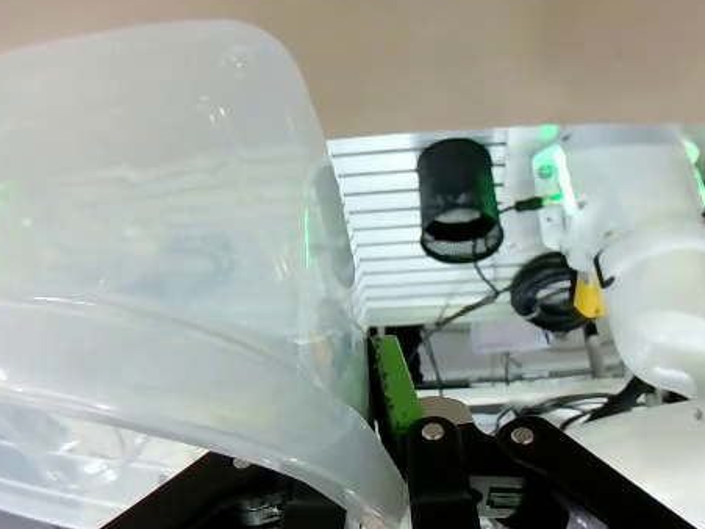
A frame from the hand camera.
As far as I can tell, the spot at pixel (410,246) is 69 centimeters from the camera.
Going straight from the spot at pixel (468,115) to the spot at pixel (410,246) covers 35 centimeters.
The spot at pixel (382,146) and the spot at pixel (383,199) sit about 8 centimeters from each other.
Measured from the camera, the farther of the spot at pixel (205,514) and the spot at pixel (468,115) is the spot at pixel (468,115).
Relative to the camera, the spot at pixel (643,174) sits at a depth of 45 centimeters.
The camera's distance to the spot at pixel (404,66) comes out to 32 centimeters.
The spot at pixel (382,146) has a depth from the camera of 57 centimeters.
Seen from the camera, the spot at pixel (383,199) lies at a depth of 63 centimeters.
